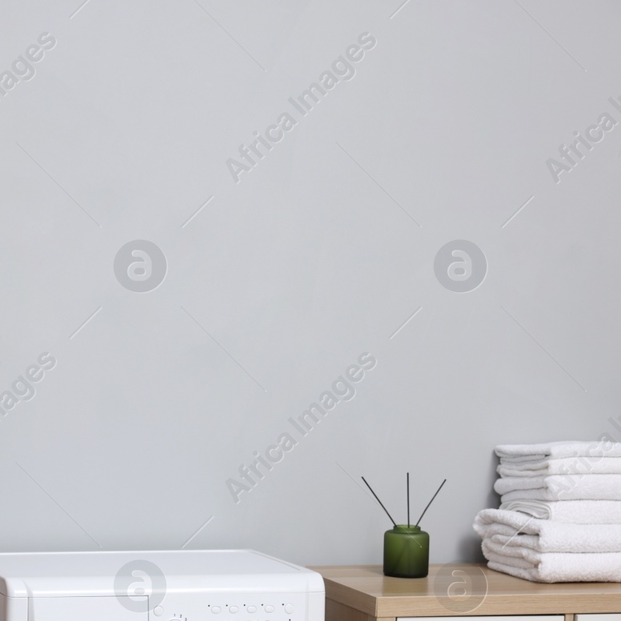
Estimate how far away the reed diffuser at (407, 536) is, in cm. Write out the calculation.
Endpoints: (408, 472), (408, 578)
Real size ≈ 21.1 cm
Apparent size = 578 - 472 = 106 px
Focal length ≈ 3460 px
Depth = focal length * real size / apparent size = 3460 * 21.1 / 106 = 688.7 cm
